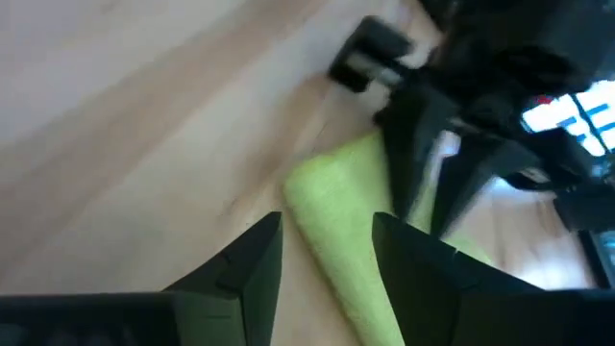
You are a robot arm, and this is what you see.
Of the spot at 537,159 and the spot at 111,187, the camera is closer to the spot at 111,187.
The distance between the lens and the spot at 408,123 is 19.2 centimetres.
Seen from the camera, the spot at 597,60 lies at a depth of 15.3 centimetres.
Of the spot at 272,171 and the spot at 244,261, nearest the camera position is the spot at 244,261.
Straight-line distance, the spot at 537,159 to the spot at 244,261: 21.5 centimetres.
